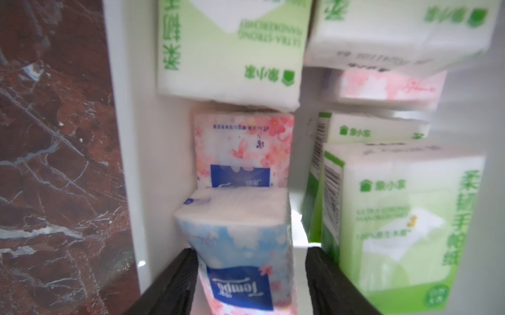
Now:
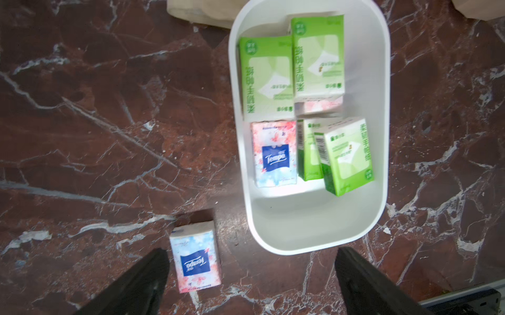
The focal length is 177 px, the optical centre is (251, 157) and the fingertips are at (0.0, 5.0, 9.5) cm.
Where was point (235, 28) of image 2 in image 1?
out of view
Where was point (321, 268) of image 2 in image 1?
out of view
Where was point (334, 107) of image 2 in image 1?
[417, 98]
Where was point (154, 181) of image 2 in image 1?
[46, 172]
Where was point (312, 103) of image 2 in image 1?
[362, 76]
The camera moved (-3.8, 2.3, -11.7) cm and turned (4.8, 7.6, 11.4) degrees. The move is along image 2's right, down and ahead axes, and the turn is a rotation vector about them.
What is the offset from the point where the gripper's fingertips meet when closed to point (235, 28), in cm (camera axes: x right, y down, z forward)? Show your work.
Same point in image 1: out of view, so can't triangulate
Depth by eye ~ 15.4 cm
Right of the camera ~ -1.4 cm
Down from the camera ~ -10.5 cm
Offset = (right, down, depth) - fingertips = (-1.4, -10.5, 15.4) - (0.0, 5.0, 9.5) = (-1.4, -15.5, 5.9) cm
Would the fingertips close on that exact spot? no
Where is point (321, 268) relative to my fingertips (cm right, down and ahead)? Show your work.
Same point in image 1: out of view, so can't triangulate
Depth by eye ~ 28.4 cm
Right of the camera ~ 11.3 cm
Down from the camera ~ 16.9 cm
Offset = (right, down, depth) - fingertips = (11.3, 16.9, 28.4) - (0.0, 5.0, 9.5) = (11.3, 11.9, 18.9) cm
Would the fingertips close on that exact spot? no
